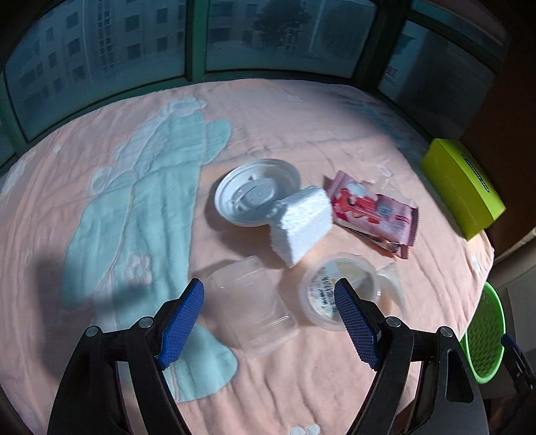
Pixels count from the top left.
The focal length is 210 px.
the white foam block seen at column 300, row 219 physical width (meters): 0.07
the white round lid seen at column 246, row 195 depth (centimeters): 23
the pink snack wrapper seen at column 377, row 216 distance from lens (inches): 9
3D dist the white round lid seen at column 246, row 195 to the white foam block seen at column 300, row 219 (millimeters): 85
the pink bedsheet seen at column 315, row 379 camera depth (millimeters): 145
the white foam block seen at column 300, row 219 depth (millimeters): 167
